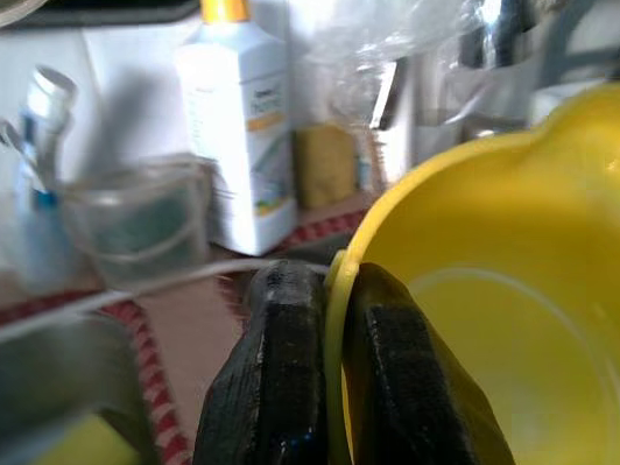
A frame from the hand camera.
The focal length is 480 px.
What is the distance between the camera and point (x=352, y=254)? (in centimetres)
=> 8.8 centimetres
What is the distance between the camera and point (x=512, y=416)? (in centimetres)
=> 14.5 centimetres
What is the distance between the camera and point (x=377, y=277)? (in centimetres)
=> 8.5 centimetres
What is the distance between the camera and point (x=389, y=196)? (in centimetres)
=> 9.5 centimetres
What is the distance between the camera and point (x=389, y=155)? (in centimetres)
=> 53.1 centimetres
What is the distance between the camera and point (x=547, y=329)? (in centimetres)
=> 14.9 centimetres
